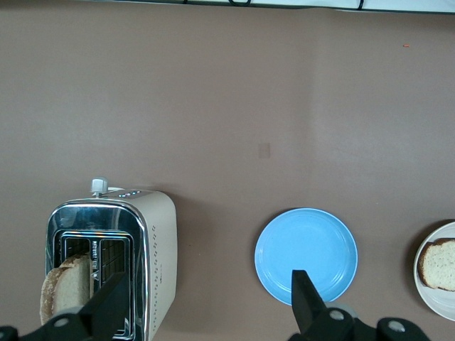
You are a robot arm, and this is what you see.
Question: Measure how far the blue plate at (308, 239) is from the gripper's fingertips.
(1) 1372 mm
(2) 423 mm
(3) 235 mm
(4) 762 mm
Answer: 2

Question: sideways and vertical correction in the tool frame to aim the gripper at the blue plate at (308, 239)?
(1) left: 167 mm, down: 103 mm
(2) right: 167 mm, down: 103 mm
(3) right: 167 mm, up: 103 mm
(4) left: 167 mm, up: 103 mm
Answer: 2

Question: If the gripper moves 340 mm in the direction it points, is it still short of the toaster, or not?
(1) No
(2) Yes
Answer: 1

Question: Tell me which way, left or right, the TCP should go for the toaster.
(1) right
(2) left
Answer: 2

